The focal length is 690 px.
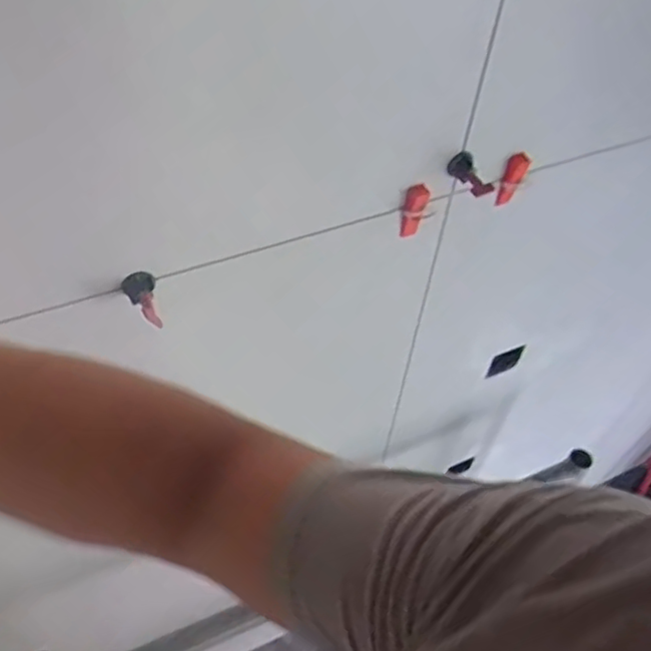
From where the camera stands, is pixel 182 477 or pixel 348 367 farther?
pixel 348 367

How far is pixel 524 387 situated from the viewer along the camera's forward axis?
1.405 metres

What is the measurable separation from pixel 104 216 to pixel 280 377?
1.386 feet

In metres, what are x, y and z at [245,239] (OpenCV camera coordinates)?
(-0.131, -0.141, 1.135)

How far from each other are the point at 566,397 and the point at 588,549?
1394mm

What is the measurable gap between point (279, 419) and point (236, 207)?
43.6 centimetres

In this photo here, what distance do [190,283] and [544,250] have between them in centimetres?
57.3

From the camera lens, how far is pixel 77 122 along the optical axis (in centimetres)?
113.5

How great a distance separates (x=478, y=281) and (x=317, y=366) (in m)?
0.323

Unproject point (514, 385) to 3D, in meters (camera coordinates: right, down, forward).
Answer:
(0.377, 0.119, 1.378)

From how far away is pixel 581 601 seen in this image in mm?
236

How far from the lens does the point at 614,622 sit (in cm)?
22.7

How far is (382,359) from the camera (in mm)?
1183

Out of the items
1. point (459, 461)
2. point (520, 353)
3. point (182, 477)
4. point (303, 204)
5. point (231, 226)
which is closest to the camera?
point (182, 477)

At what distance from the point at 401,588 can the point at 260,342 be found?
943 millimetres

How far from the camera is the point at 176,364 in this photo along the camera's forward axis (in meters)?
1.258

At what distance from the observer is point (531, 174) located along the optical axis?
2.675ft

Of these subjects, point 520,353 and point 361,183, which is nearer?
point 361,183

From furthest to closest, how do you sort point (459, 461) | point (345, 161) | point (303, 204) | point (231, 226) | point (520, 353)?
point (459, 461) > point (520, 353) > point (231, 226) > point (303, 204) > point (345, 161)

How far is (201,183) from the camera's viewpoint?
1.110 m

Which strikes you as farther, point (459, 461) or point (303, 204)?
point (459, 461)

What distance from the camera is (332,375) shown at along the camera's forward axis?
1.234m

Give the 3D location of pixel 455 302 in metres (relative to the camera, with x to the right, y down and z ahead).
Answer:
(0.215, -0.037, 1.142)
